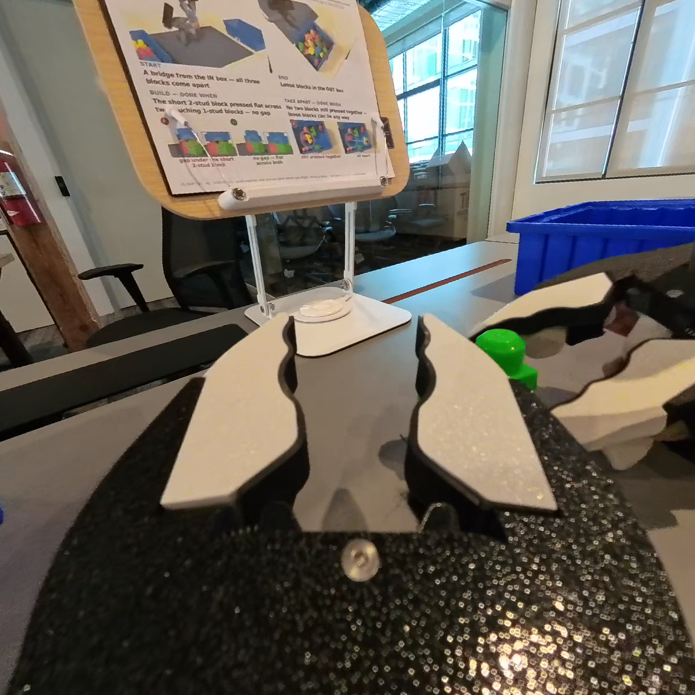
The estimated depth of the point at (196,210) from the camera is 0.3 meters.
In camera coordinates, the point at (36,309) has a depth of 3.0 meters.
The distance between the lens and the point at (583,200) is 3.4 meters.
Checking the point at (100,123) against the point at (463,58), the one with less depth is the point at (100,123).
